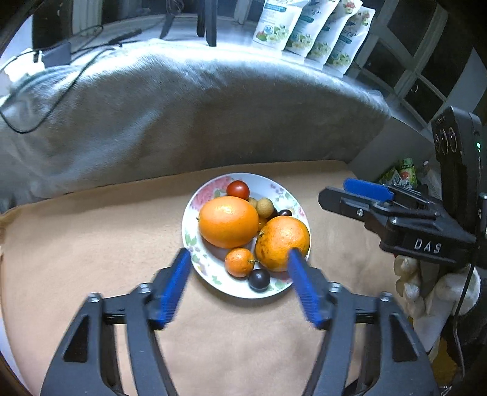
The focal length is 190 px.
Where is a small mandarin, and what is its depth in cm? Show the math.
Location: (239, 261)
Edges: (226, 255), (253, 269)
Apparent span = sqrt((253 - 226)**2 + (269 - 255)**2) = 30 px
Actual span ~ 3.6 cm
Distance = focal length * actual span / apparent span = 190 * 3.6 / 30 = 22.8 cm
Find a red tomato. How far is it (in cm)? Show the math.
Location: (237, 189)
Edges: (227, 186), (250, 192)
Apparent span = sqrt((250 - 227)**2 + (192 - 186)**2) = 24 px
Actual span ~ 3.3 cm
Distance = focal length * actual span / apparent span = 190 * 3.3 / 24 = 26.1 cm
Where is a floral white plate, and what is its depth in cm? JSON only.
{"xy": [274, 186], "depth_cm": 29.2}
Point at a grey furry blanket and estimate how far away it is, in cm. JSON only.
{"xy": [182, 116], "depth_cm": 18.6}
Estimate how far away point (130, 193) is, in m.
0.25
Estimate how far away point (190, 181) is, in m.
0.28
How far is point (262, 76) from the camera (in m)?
0.18
